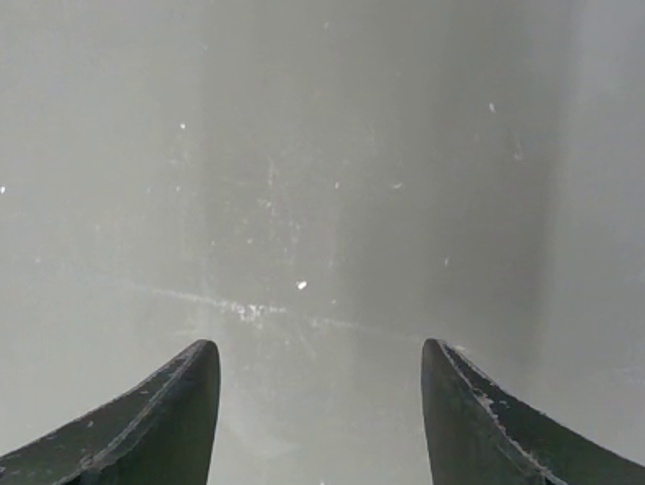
Say which is nearer to the lens: point (138, 149) or point (401, 220).
Answer:
Point (401, 220)
Say which is nearer to the lens: point (428, 22) or point (99, 482).
Answer:
Point (99, 482)
Say which is nearer to the lens: point (563, 69) or point (118, 97).
Answer:
Point (563, 69)
